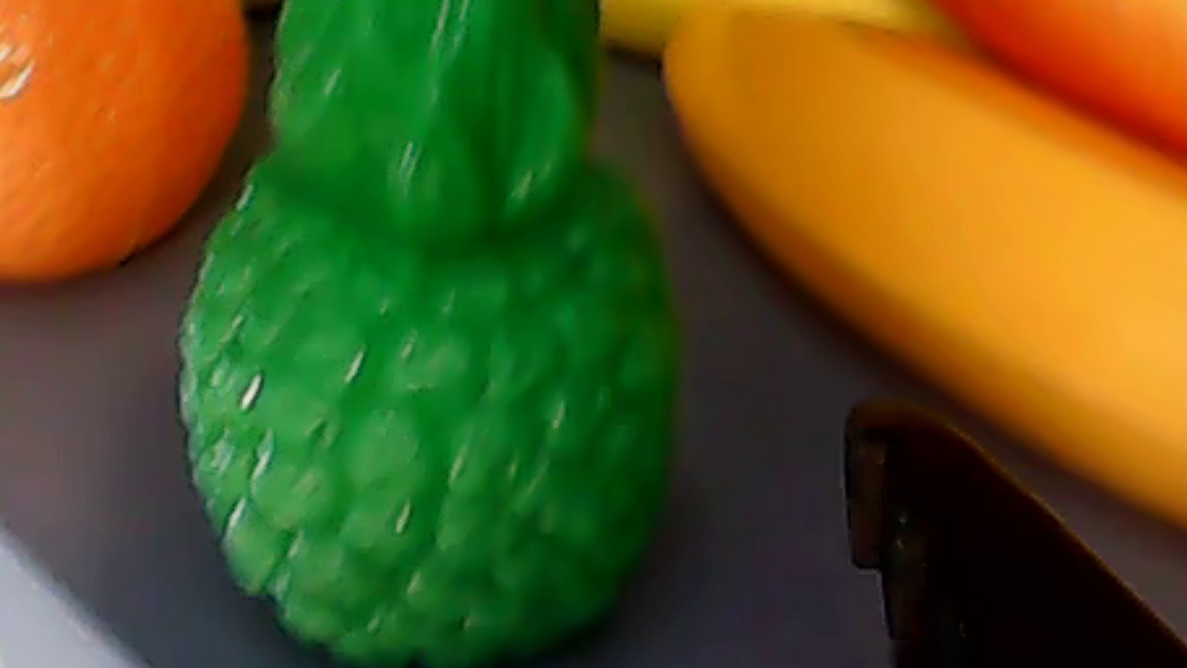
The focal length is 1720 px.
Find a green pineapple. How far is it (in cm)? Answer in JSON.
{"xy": [431, 348], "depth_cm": 12.0}
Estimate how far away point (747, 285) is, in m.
0.197
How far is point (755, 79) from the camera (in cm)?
19.2
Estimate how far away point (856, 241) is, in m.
0.173
